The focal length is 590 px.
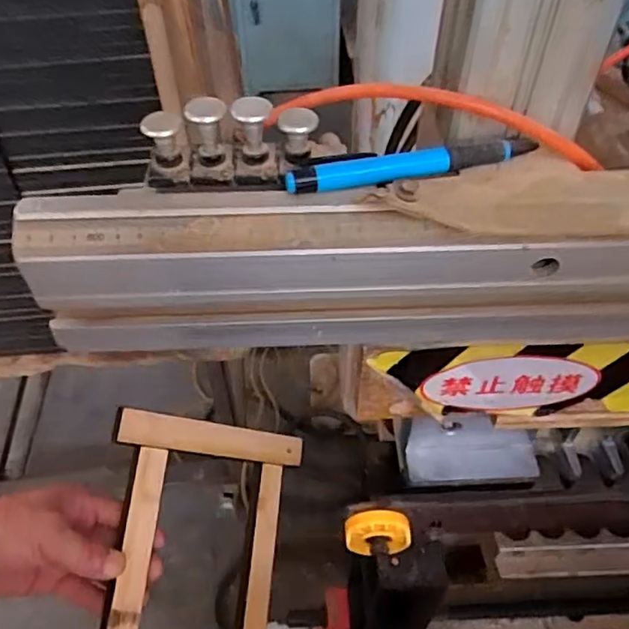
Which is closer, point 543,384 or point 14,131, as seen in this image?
point 543,384

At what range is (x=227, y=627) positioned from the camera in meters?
1.38

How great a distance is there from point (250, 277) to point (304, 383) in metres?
1.43

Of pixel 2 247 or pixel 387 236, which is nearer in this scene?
pixel 387 236

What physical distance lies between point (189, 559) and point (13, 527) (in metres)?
1.13

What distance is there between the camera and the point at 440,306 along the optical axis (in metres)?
0.30

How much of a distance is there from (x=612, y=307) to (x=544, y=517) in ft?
0.74

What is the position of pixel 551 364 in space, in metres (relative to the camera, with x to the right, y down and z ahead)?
(0.137, 0.029, 0.343)

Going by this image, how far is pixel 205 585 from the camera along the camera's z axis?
1.42m

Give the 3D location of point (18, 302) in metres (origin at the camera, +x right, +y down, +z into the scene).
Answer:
(-0.418, -0.017, 0.830)

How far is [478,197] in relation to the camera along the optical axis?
0.28 metres

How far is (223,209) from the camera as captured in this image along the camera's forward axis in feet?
0.89

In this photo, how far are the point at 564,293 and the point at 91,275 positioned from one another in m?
0.23

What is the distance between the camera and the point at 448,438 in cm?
46.1

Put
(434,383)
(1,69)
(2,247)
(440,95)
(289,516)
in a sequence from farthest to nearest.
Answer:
(289,516) → (2,247) → (1,69) → (434,383) → (440,95)

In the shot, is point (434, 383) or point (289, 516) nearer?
point (434, 383)

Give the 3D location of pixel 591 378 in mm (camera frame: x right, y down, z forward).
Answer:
(166, 38, 355)

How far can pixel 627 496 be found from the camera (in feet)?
1.47

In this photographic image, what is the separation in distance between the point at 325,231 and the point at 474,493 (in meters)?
0.28

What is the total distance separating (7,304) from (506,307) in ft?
2.47

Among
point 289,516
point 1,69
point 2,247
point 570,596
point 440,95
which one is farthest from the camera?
point 289,516

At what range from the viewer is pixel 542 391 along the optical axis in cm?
36.4

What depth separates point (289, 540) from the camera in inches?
54.35
